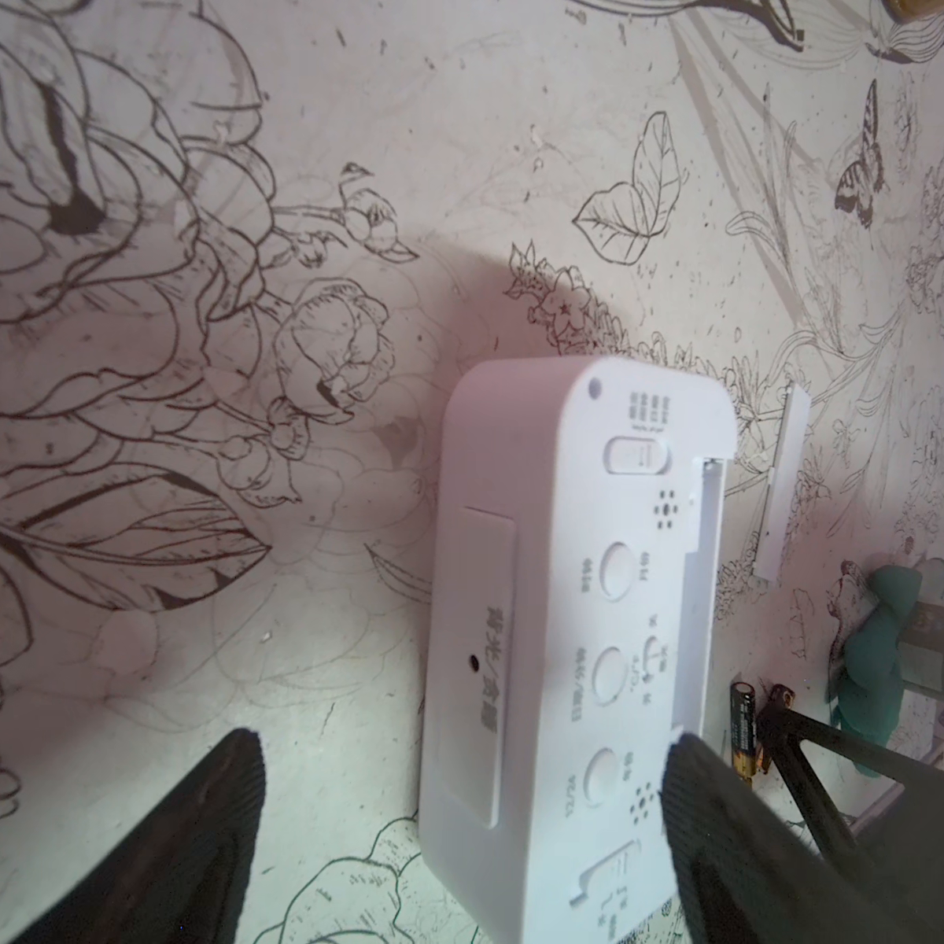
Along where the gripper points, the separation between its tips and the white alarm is 38 mm.
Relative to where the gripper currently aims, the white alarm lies 25 mm to the right and 41 mm up.
